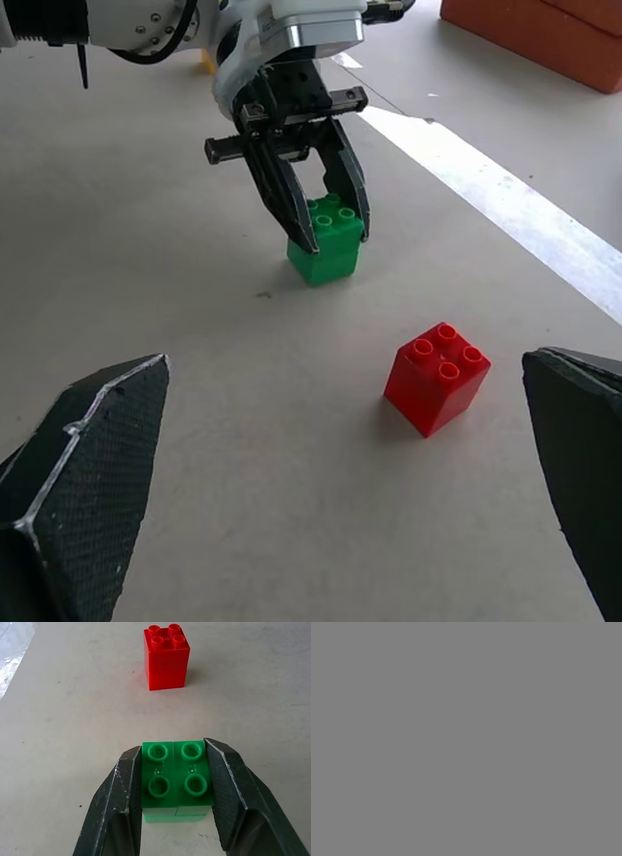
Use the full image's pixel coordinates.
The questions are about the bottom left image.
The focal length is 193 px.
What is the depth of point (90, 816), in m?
0.06
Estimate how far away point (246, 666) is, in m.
0.18
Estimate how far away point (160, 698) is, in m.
0.16
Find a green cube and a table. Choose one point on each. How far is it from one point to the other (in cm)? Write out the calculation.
Green cube: pixel (175, 776), depth ≈ 8.7 cm
Table: pixel (73, 719), depth ≈ 14.7 cm
Offset across the image ≈ 8.0 cm
Depth offset = 14.7 - 8.7 = 6.0 cm
Distance = √(offset across the image² + depth offset²) = √(8.0² + 6.0²) = 10.0 cm
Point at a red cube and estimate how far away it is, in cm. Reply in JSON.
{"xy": [165, 658], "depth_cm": 14.3}
